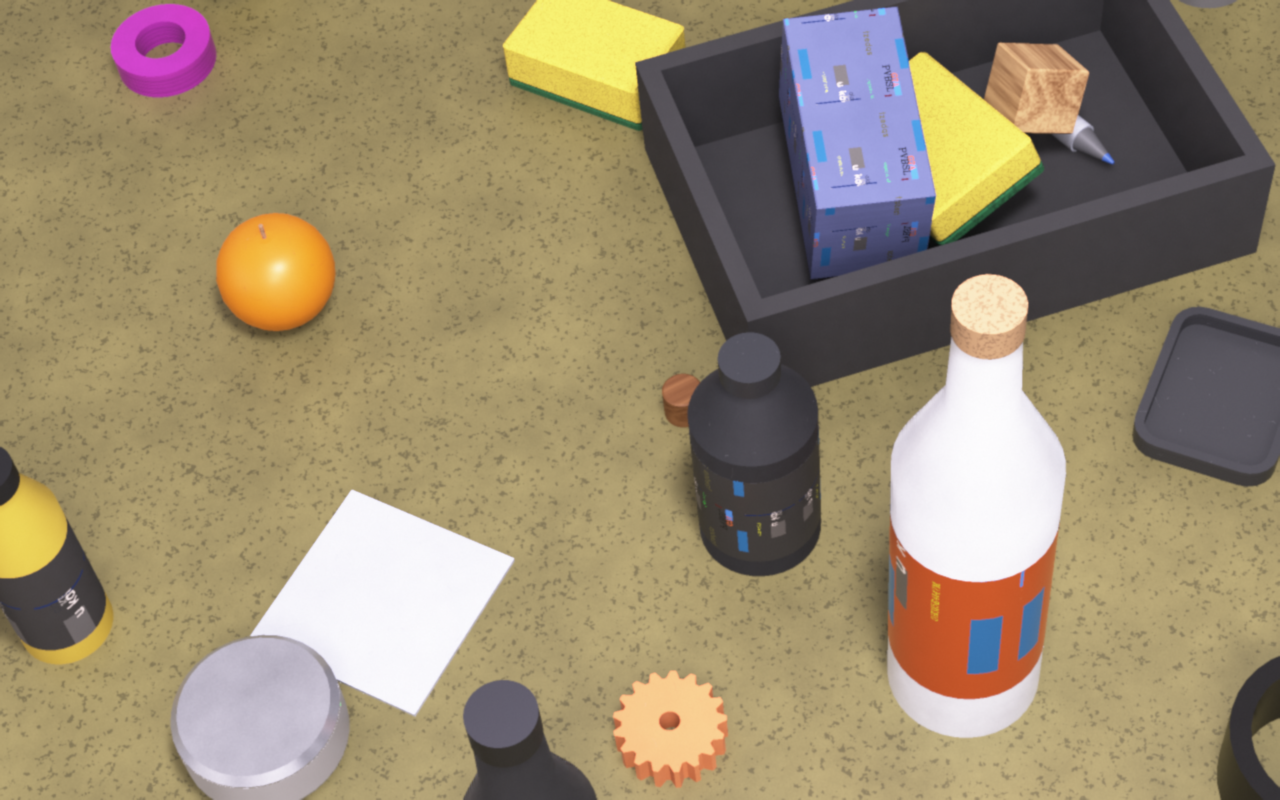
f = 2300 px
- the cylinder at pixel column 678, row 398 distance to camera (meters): 1.24
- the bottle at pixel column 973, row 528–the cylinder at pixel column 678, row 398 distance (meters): 0.29
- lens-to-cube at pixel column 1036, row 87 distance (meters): 1.29
